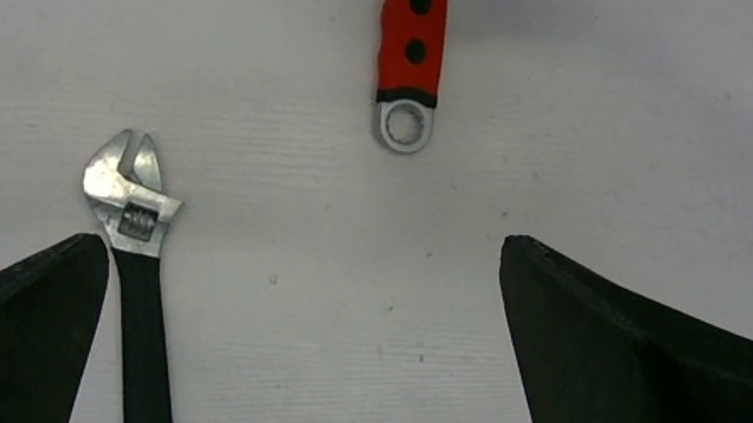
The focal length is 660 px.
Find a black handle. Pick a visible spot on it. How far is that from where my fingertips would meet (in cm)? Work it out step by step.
Where the fingertips would meet: at (301, 249), depth ≈ 14.9 cm
Black handle: at (145, 368), depth ≈ 31.6 cm
Forward = object depth − fingertip depth = 31.6 − 14.9 = 16.7 cm
Right of the fingertips ≈ -8.2 cm
Down from the fingertips ≈ 7.6 cm
Straight-line distance = √(forward² + right² + down²) = √(16.7² + (-8.2)² + 7.6²) = 20.1 cm
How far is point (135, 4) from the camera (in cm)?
33.6
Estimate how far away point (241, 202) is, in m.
0.338
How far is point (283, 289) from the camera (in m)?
0.339
